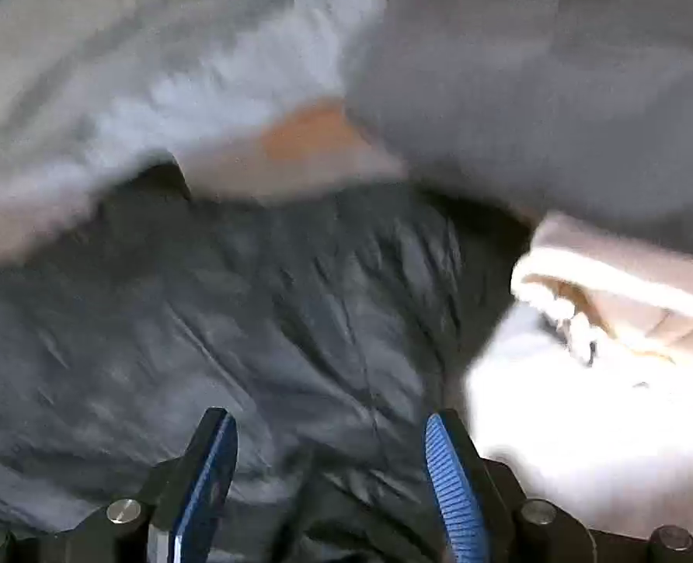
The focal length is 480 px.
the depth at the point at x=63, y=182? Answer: 50.0 cm or so.
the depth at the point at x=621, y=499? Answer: 13.8 cm or so.
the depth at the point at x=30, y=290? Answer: 27.9 cm or so.
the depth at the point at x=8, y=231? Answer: 48.7 cm or so.
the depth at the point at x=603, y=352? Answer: 17.5 cm or so.
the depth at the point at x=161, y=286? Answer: 23.7 cm or so.
